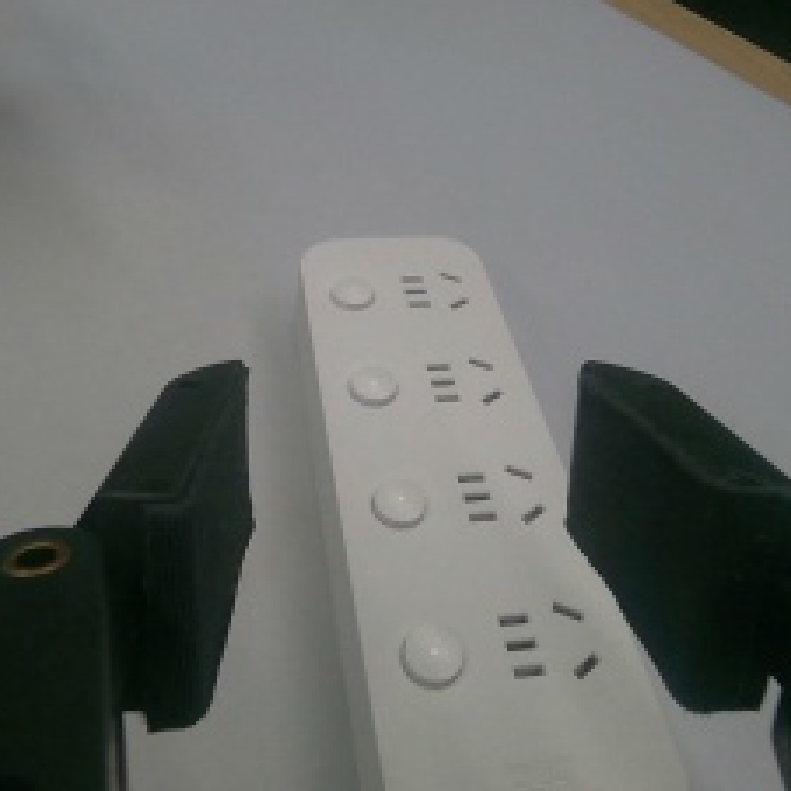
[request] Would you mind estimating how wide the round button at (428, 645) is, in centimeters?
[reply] 1.4
